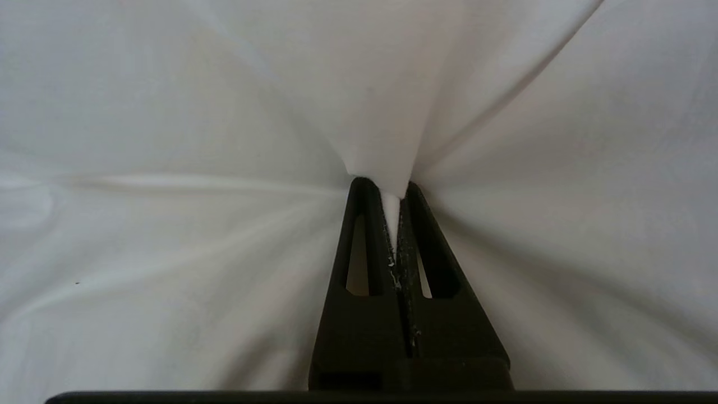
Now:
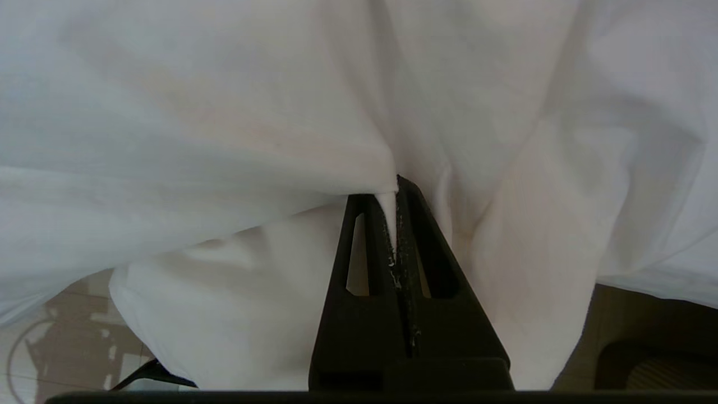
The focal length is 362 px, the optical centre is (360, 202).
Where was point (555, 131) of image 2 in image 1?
out of view
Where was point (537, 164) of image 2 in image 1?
out of view
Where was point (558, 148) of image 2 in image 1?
out of view
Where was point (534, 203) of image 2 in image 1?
out of view
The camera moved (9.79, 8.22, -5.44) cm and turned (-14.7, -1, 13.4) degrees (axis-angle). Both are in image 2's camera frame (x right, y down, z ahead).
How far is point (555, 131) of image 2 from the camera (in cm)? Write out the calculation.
In image 1: out of view, so can't triangulate
Depth by eye: about 21.7 cm
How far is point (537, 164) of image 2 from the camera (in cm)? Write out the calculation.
In image 1: out of view, so can't triangulate
Depth by eye: about 21.5 cm
